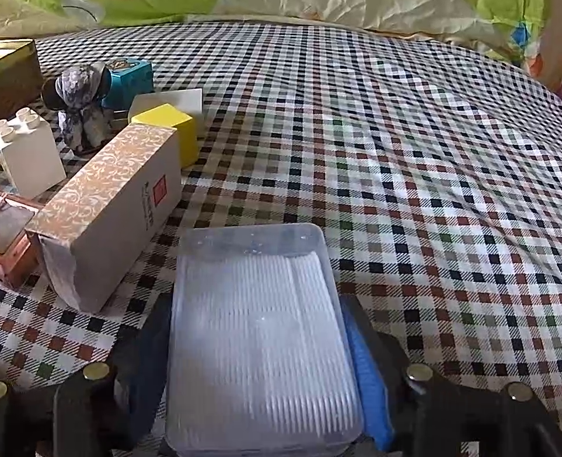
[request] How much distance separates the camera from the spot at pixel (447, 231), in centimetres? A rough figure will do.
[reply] 18 centimetres
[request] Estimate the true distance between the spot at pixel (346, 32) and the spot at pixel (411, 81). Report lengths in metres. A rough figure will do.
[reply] 0.14 metres
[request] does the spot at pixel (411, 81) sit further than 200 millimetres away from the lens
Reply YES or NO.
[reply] YES
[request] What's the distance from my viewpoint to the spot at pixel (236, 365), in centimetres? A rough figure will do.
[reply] 9 centimetres
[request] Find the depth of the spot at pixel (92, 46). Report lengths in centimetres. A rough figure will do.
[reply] 35 centimetres
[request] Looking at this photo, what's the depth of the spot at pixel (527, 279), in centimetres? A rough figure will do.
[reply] 15 centimetres
